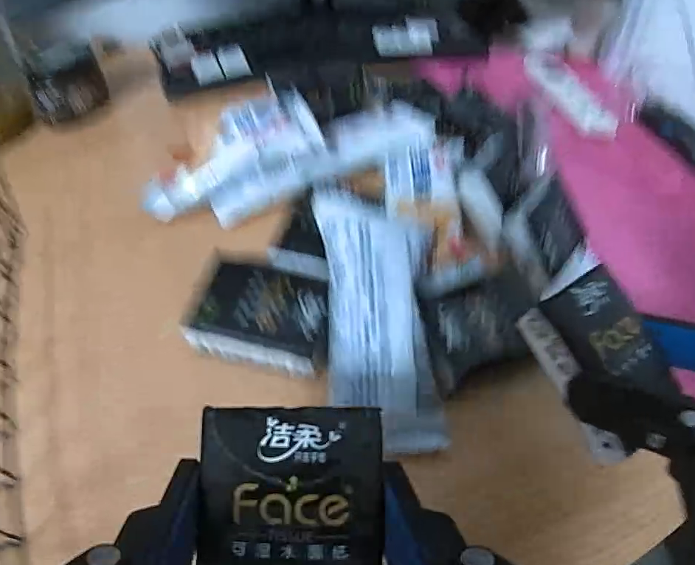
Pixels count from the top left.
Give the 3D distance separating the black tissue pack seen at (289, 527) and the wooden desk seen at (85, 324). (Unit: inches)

7.2in

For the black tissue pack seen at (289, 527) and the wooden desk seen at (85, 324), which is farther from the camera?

The wooden desk

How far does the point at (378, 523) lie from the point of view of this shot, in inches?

3.8in

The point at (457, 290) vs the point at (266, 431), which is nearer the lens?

The point at (266, 431)

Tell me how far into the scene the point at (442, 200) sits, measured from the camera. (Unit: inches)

9.6in

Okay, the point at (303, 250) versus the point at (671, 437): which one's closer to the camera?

The point at (671, 437)

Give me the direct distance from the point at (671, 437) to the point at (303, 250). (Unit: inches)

7.2in

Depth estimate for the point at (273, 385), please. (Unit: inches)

8.1in

